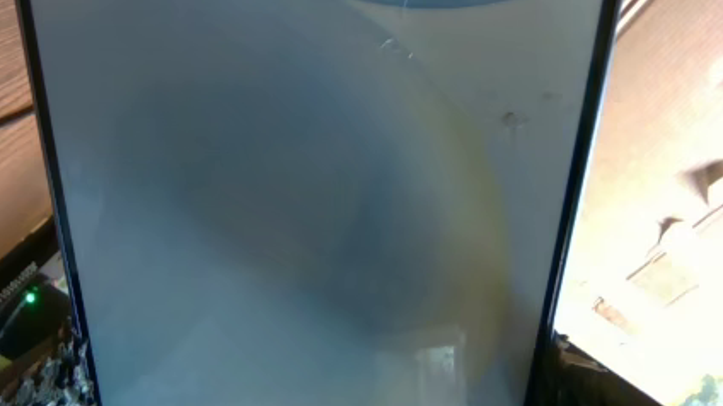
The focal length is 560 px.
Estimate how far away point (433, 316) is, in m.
0.084
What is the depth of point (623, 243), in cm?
90.2
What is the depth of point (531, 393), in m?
0.087
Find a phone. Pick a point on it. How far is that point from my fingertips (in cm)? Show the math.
Where the fingertips would meet: at (313, 360), depth ≈ 9.5 cm
Phone: at (319, 24), depth ≈ 7.1 cm
Forward = object depth - fingertip depth = 7.1 - 9.5 = -2.4 cm
Right of the fingertips ≈ 0.1 cm
Down from the fingertips ≈ -5.2 cm
Total distance = sqrt(forward^2 + right^2 + down^2) = sqrt((-2.4)^2 + 0.1^2 + (-5.2)^2) = 5.7 cm
